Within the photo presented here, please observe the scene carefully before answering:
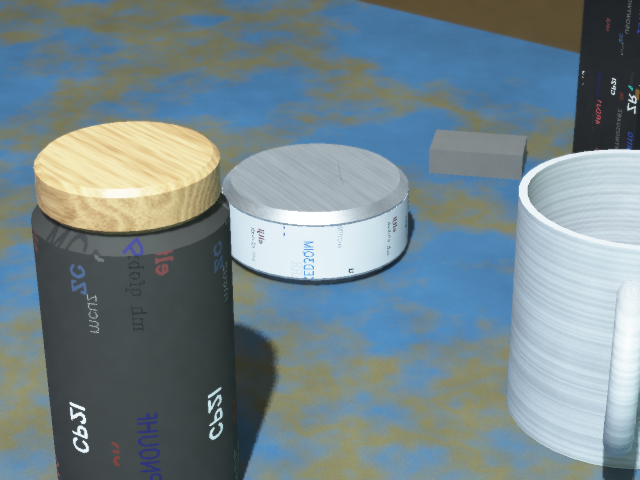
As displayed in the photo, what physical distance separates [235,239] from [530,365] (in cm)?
17.6

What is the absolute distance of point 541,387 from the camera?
0.52m

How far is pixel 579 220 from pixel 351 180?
0.426ft

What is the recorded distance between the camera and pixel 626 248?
0.48m

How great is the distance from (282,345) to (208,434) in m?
0.12

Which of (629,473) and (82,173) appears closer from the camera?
(82,173)

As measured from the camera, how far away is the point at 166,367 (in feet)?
1.50

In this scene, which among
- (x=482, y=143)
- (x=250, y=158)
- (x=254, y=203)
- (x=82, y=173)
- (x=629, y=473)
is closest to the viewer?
(x=82, y=173)

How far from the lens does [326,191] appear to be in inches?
25.54

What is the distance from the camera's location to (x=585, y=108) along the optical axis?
24.47 inches

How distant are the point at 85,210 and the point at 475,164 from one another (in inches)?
13.66

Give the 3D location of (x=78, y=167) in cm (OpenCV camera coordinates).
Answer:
(-7.4, -2.2, 44.5)

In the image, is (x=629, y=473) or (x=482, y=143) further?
(x=482, y=143)

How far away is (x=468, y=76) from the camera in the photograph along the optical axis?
34.70 inches

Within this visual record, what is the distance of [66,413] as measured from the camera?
0.47m

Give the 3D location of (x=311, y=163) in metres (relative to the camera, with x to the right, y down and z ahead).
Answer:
(-0.004, -0.035, 0.677)

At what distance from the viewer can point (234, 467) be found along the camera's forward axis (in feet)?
1.64
